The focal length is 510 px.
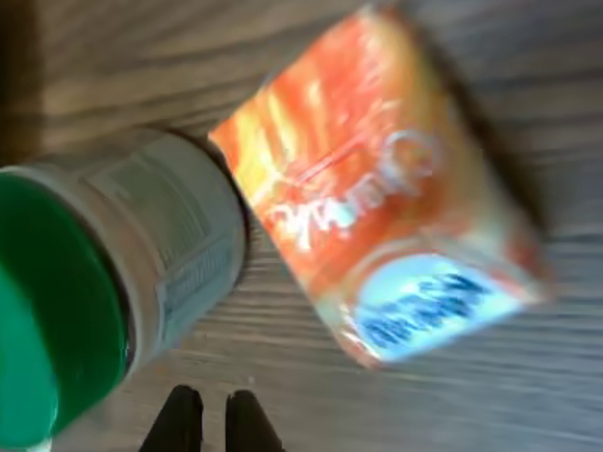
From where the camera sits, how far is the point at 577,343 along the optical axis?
0.458ft

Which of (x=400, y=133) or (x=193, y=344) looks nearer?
(x=400, y=133)

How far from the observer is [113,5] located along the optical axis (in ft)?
0.522

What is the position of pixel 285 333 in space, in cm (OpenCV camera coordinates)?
(-0.6, 3.7, 17.6)

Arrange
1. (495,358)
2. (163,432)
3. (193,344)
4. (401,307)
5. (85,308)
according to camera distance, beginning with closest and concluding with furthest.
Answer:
(163,432) < (85,308) < (401,307) < (495,358) < (193,344)

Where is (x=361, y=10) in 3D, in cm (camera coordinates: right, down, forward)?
(1.4, -5.5, 13.2)

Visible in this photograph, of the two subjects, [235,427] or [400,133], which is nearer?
[235,427]

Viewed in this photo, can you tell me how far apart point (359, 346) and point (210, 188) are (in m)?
0.062

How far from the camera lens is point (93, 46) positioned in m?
0.167

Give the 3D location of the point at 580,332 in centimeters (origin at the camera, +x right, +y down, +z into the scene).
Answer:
(6.9, 2.7, 13.9)

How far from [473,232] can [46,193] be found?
9.6cm

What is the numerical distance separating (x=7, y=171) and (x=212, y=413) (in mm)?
132

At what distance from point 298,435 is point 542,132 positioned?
5.15 inches

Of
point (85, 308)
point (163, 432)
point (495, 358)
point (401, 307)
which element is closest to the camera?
point (163, 432)

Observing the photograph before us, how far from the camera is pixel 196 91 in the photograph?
0.518ft

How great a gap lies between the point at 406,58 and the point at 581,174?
0.166 feet

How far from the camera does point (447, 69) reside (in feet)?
0.424

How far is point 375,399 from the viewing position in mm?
170

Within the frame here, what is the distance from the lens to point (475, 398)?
6.14 inches

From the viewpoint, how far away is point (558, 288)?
137 millimetres

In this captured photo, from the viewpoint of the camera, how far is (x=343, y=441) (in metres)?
0.182

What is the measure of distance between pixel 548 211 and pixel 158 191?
9.7 cm
